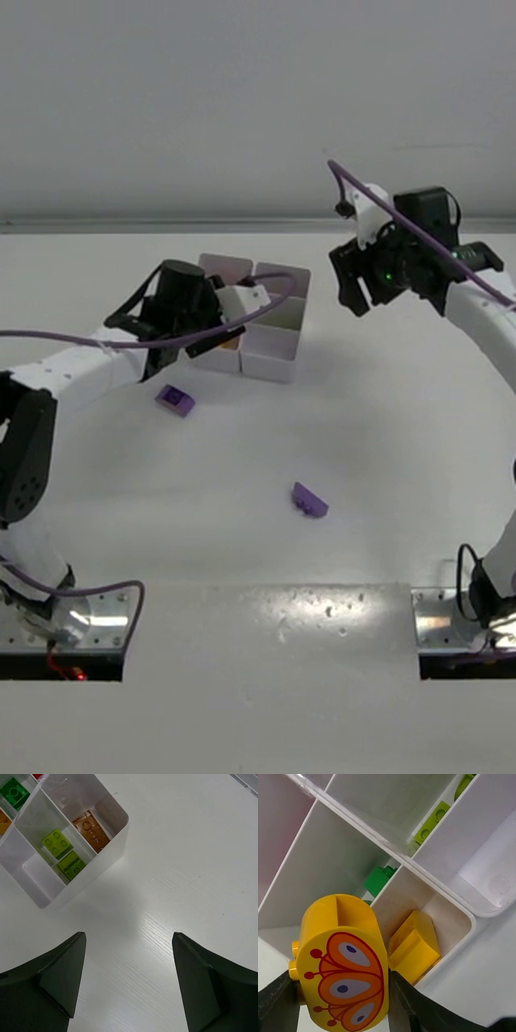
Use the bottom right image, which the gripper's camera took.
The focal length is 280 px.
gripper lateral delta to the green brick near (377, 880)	Right: 2 cm
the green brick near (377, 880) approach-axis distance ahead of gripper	9 cm
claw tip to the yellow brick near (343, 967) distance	3 cm
